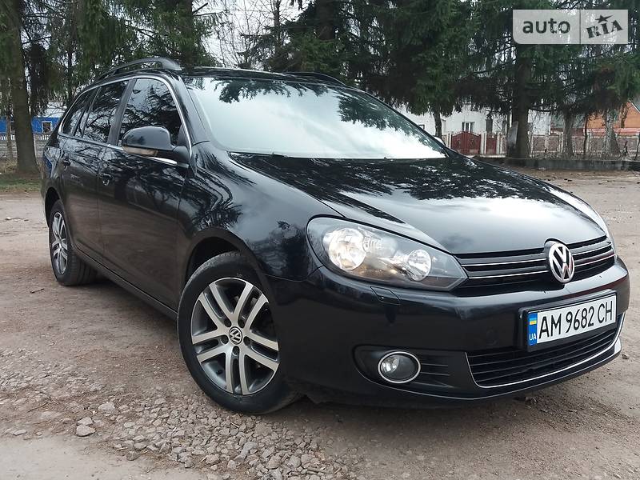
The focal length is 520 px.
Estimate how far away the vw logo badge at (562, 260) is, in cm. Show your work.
Edges: (556, 241), (565, 283)
True size: about 14.9 cm
Size in pixels = sqrt((565 - 556)^2 + (283 - 241)^2) = 43 px
Distance = focal length * true size / size in pixels = 520 * 14.9 / 43 = 180.2 cm
